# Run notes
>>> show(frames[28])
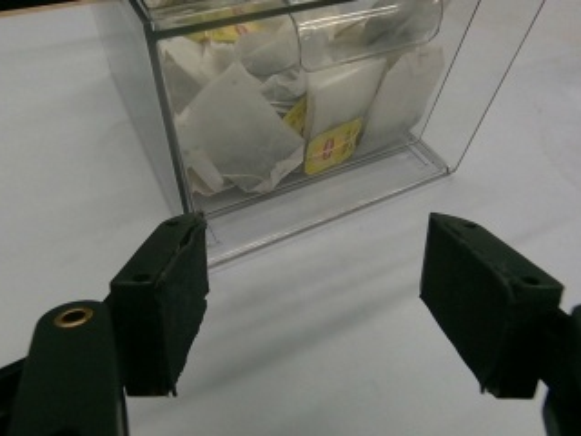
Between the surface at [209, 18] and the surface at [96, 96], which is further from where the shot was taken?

surface at [96, 96]

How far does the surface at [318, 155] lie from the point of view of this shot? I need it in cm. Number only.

20.3

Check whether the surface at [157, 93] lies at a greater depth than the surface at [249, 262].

No

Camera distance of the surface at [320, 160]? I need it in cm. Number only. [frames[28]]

20.7

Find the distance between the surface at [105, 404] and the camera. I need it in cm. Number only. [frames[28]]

4.9

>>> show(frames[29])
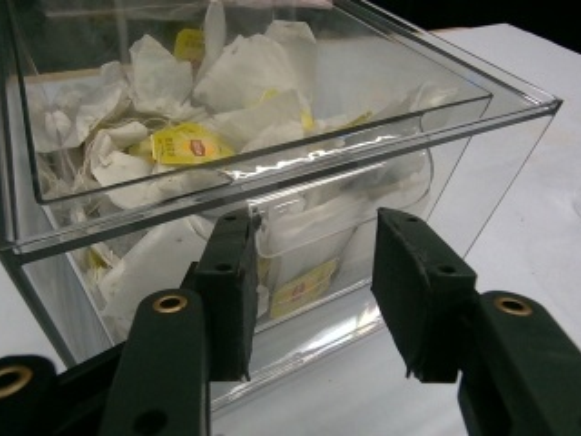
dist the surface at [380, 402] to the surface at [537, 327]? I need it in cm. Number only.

11.7

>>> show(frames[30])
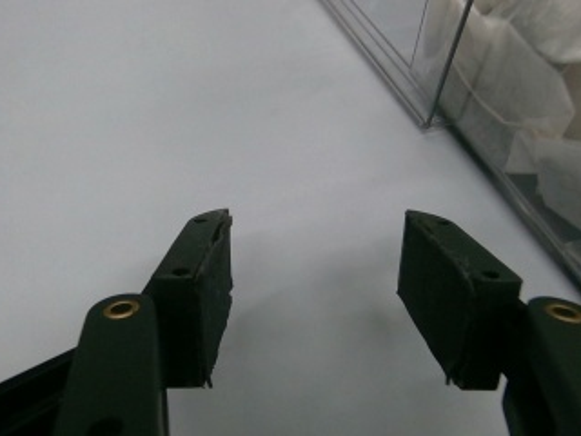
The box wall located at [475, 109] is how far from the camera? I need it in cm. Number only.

13.9

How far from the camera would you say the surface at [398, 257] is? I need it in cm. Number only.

12.9

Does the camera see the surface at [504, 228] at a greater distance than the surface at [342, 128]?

No

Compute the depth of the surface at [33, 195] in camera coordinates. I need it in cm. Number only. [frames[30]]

14.6

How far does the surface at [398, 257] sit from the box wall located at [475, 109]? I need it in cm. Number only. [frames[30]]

5.9

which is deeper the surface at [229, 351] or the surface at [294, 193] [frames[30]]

surface at [294, 193]

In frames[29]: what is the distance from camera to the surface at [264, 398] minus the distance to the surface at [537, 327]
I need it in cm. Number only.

9.7

